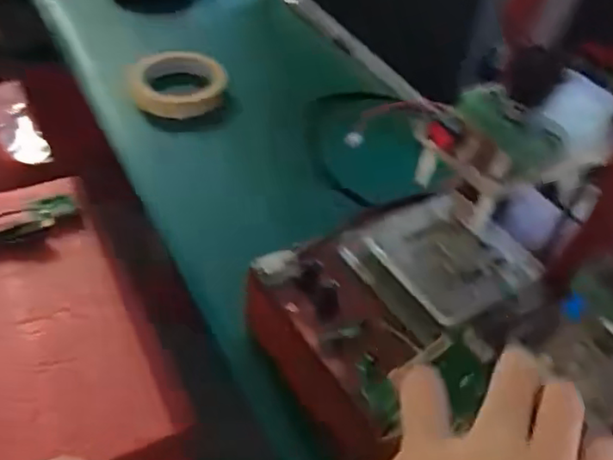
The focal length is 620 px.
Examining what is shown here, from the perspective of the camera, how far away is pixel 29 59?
4.763 ft

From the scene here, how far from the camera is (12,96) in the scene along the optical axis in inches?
42.70

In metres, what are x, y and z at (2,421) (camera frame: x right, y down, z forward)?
(-0.284, 0.179, 0.581)

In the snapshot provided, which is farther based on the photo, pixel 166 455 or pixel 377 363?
pixel 166 455

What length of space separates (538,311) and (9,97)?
3.302 ft

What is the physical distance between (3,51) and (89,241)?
893 millimetres

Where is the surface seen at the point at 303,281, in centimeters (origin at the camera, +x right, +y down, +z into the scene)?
(-0.2, 3.5, 42.2)

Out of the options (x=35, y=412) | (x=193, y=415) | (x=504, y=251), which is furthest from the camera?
(x=193, y=415)

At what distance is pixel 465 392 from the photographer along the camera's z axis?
30.1cm

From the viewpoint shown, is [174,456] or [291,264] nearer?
[291,264]

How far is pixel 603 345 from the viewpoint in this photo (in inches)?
13.99

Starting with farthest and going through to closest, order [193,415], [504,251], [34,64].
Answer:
[34,64], [193,415], [504,251]

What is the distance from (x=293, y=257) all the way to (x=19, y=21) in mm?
1250

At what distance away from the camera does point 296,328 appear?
15.88 inches

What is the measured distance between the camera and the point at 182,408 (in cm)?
66.7

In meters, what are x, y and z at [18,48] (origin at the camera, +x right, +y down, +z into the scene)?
(-0.661, -0.416, 1.429)

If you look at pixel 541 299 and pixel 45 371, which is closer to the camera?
pixel 541 299

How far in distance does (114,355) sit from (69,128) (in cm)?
82.7

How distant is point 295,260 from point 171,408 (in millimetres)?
313

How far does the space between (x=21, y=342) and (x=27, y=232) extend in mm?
165

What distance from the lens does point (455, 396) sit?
11.88 inches

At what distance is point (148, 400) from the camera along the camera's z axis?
653mm

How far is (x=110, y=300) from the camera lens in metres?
0.72
